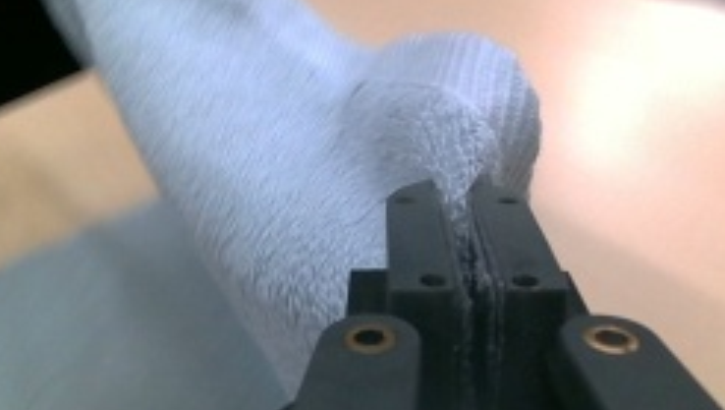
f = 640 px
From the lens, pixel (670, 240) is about 13 inches away.
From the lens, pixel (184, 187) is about 7 inches away.
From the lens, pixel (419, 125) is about 6 inches away.
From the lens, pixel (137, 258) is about 16 inches away.
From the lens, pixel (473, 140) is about 6 inches away.
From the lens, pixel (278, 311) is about 6 inches away.
